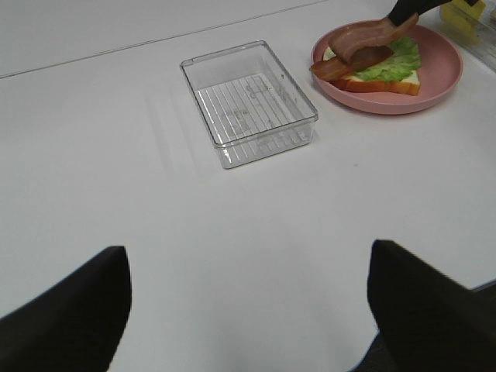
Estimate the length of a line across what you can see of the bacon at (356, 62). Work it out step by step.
Actual size: about 12.0 cm
Endpoints: (314, 74), (392, 52)
Apparent size = sqrt((392 - 314)^2 + (74 - 52)^2) = 81 px
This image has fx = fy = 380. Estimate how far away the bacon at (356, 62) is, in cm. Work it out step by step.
Distance = focal length * actual size / apparent size = 380 * 12.0 / 81 = 56.3 cm
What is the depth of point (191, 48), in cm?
66.3
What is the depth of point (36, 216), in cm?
44.6
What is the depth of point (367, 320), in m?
0.343
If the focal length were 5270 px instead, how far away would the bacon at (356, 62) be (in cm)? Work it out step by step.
Distance = focal length * actual size / apparent size = 5270 * 12.0 / 81 = 780.7 cm
